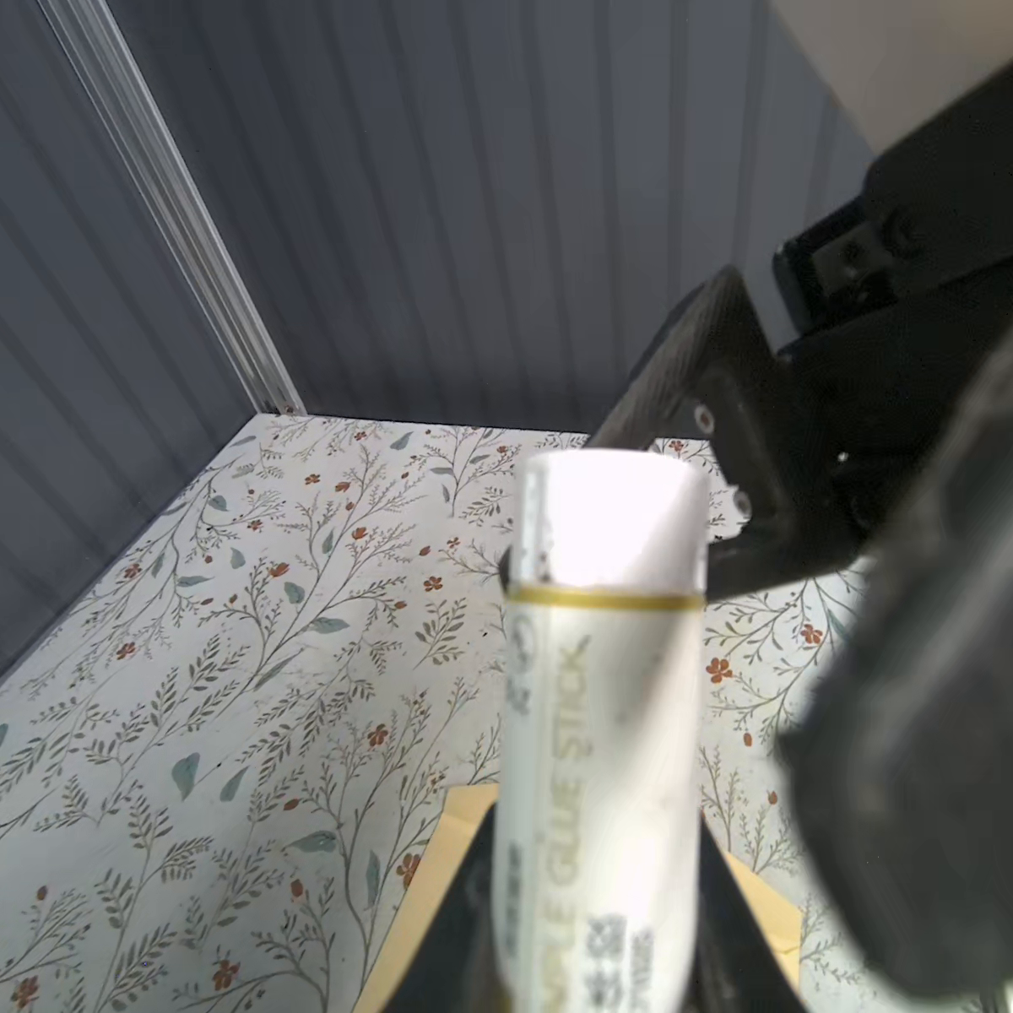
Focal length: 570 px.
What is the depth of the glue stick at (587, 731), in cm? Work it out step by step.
Actual size ≈ 2.3 cm
Edge pixels: (504, 729), (698, 734)
Size in pixels = √((698 - 504)² + (734 - 729)²) = 194 px
Distance = focal length · actual size / size in pixels = 570 · 2.3 / 194 = 6.8 cm
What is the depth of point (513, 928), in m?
0.06
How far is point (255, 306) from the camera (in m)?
0.66
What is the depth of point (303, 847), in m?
0.36
